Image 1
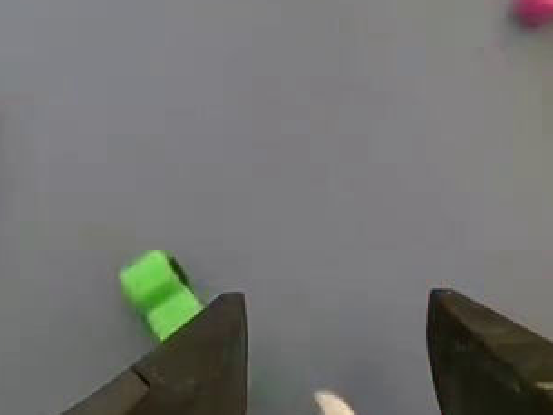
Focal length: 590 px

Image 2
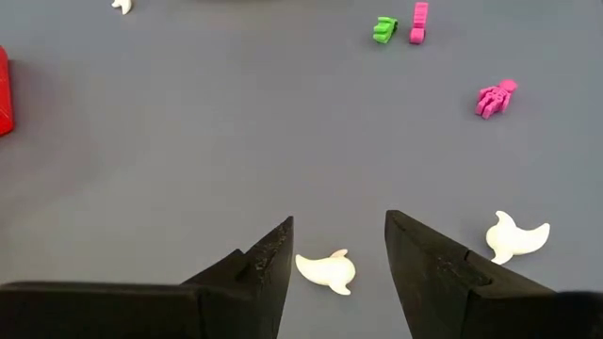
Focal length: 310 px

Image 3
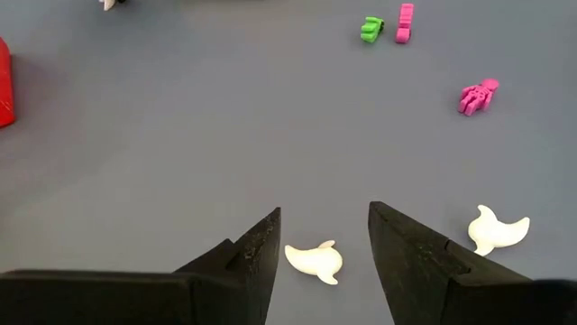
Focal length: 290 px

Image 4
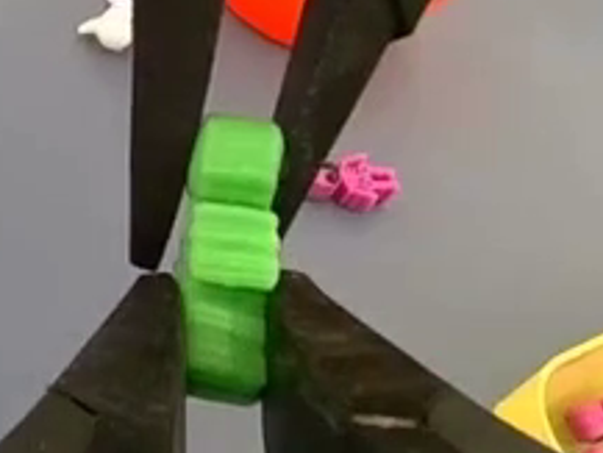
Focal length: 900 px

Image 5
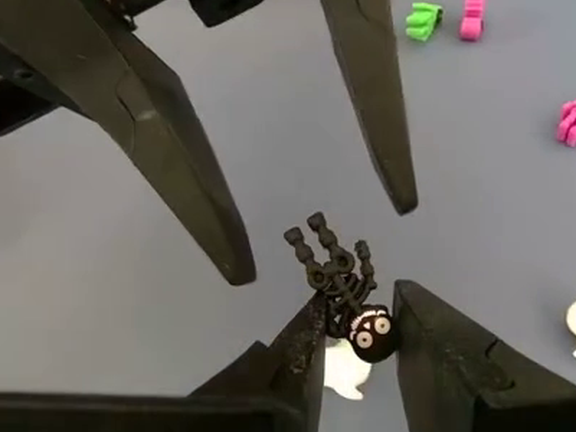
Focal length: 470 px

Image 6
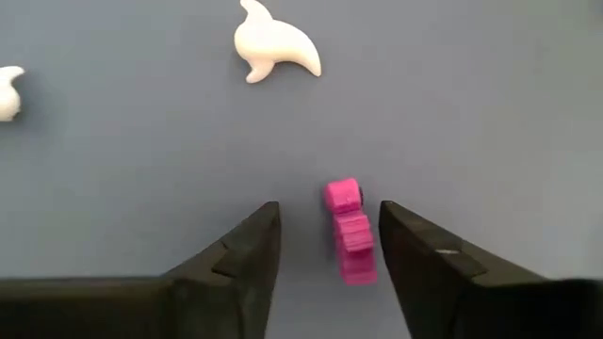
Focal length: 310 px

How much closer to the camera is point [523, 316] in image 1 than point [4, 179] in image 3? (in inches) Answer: 2.6
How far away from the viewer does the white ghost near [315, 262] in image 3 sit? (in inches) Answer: 5.8
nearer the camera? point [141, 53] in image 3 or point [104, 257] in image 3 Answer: point [104, 257] in image 3
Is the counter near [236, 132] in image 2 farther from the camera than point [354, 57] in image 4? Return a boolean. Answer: True
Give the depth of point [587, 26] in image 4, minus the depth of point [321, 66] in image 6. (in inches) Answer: 13.9
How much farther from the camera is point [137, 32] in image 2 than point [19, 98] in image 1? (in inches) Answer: 6.4
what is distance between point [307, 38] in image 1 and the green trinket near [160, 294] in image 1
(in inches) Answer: 3.2
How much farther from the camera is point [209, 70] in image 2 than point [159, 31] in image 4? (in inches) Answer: 6.0
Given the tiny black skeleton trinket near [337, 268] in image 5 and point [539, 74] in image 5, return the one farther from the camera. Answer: point [539, 74] in image 5
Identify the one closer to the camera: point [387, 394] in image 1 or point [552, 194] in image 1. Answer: point [387, 394] in image 1
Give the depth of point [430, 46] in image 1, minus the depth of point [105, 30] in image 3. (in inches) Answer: -5.7
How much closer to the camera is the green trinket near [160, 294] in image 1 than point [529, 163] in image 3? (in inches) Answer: 2.5
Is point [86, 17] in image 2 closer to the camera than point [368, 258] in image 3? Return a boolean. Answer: False
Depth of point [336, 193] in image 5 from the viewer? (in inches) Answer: 8.4
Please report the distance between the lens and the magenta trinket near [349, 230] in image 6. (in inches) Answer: 3.9
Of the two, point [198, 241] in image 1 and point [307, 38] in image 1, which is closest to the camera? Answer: point [198, 241] in image 1
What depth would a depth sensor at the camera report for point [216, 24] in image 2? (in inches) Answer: 12.0
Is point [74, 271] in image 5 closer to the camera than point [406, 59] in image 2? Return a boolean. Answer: True
